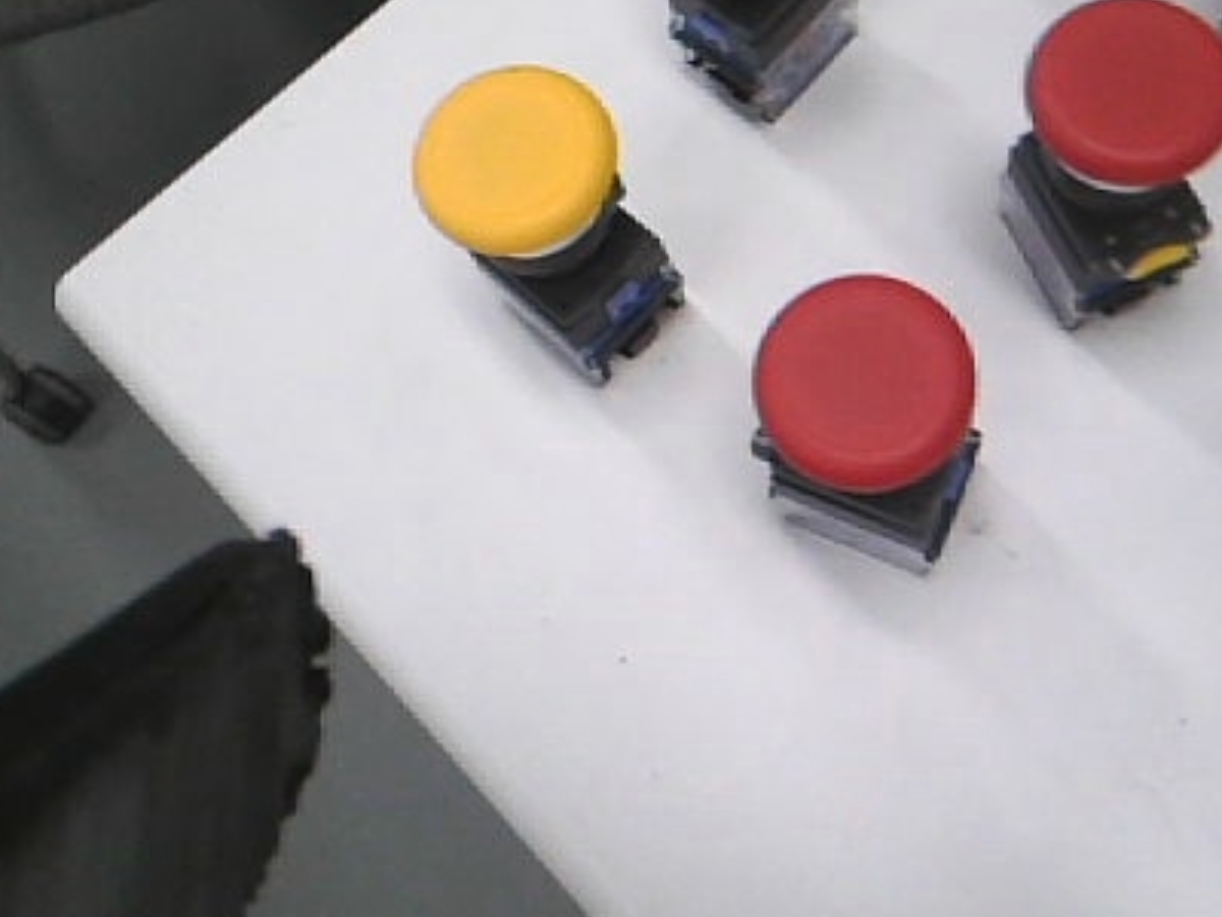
Prompt: The yellow button at (517, 154): how wide?
Response: Around 3.7 cm

Prompt: Let me know whether the red button at (863, 380) exceeds 7.1 cm in width.
Response: No

Prompt: Quick check: how far is the yellow button at (517, 154) from the red button at (863, 380)?
Response: Around 7.6 cm

